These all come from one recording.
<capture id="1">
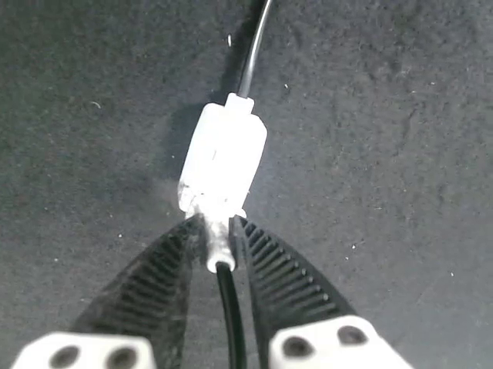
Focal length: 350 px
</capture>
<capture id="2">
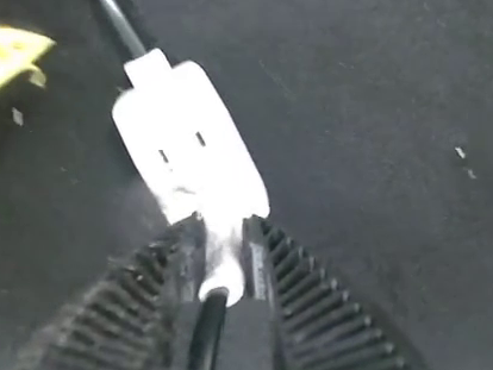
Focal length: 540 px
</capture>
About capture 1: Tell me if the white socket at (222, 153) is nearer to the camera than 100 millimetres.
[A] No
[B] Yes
[A] No
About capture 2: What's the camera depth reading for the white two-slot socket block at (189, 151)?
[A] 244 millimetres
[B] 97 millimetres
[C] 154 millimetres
[C] 154 millimetres
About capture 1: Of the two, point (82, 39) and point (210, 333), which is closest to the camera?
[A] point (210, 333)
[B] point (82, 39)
[B] point (82, 39)
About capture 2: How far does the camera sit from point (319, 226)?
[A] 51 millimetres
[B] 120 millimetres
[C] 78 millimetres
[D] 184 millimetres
[D] 184 millimetres
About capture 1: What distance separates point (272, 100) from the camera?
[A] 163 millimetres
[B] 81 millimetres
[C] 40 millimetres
[A] 163 millimetres
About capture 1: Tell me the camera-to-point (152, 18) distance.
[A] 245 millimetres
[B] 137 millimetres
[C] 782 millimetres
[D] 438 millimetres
[B] 137 millimetres
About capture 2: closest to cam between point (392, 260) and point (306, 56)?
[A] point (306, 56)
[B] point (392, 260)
[A] point (306, 56)
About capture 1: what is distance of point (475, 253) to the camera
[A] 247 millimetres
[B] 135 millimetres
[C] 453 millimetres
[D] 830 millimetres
[A] 247 millimetres
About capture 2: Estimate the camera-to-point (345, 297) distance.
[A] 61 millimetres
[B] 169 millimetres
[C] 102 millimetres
[C] 102 millimetres
